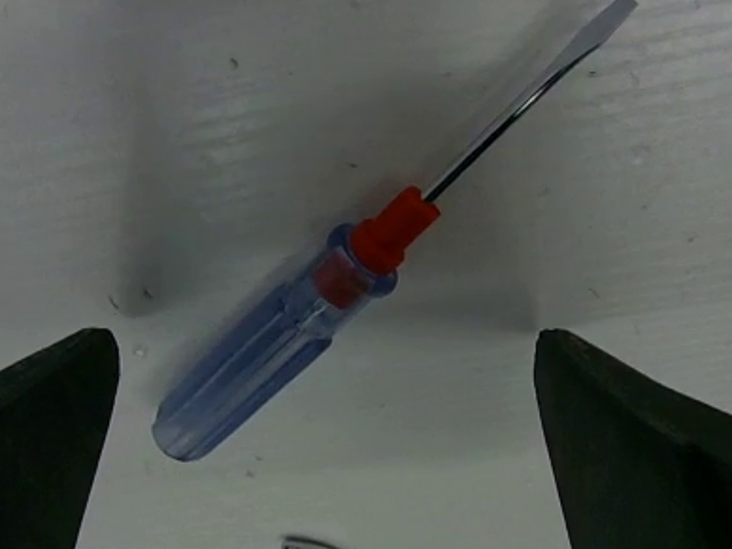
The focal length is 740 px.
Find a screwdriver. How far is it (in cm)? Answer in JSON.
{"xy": [291, 327], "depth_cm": 14.1}
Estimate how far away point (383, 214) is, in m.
0.129
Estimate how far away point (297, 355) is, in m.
0.146
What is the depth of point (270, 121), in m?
0.127
